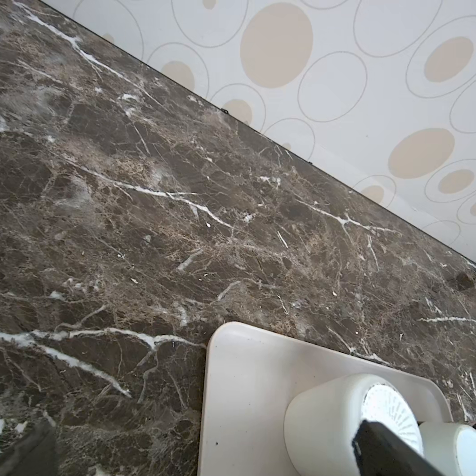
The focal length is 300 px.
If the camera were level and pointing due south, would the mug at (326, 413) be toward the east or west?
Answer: West
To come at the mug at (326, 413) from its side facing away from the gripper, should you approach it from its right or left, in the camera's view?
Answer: Right
